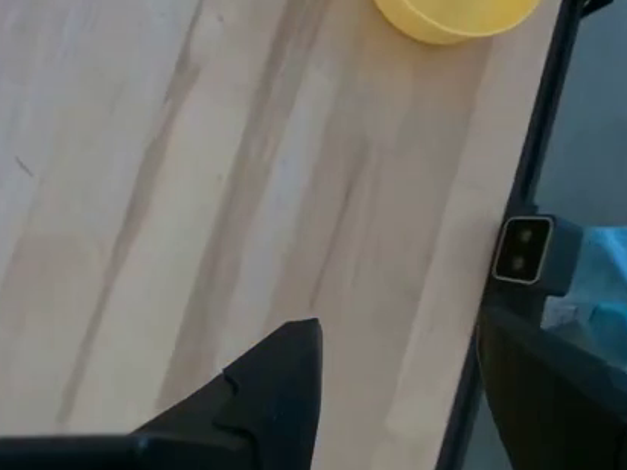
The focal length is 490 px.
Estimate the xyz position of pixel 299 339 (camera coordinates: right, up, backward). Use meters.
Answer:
(-0.002, -0.019, -0.090)

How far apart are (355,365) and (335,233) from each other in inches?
3.34

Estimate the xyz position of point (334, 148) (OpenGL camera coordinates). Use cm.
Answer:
(1.3, 5.4, -30.9)

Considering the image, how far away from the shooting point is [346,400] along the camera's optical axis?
30.9 cm

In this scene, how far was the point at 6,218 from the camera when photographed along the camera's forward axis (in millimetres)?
271

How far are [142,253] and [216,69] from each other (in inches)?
4.54

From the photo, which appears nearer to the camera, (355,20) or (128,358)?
(128,358)

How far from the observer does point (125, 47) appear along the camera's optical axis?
0.284m

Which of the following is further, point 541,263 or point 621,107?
point 621,107

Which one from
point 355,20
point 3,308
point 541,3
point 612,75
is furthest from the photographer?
point 612,75

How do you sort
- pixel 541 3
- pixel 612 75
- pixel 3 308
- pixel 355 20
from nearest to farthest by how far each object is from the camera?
pixel 3 308 < pixel 355 20 < pixel 541 3 < pixel 612 75

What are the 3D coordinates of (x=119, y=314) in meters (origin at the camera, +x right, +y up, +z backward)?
(-0.107, -0.044, -0.282)

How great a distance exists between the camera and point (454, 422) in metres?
0.324

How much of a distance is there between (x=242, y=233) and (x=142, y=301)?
0.223 ft

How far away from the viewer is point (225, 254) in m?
0.294

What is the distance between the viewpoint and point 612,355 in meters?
1.026

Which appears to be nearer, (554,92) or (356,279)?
(356,279)

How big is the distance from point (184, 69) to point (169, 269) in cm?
11.6

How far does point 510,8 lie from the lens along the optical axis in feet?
0.988

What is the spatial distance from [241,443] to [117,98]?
26.7 centimetres

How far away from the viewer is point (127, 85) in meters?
0.284

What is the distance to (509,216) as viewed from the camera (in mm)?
335

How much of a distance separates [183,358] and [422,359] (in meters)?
0.150
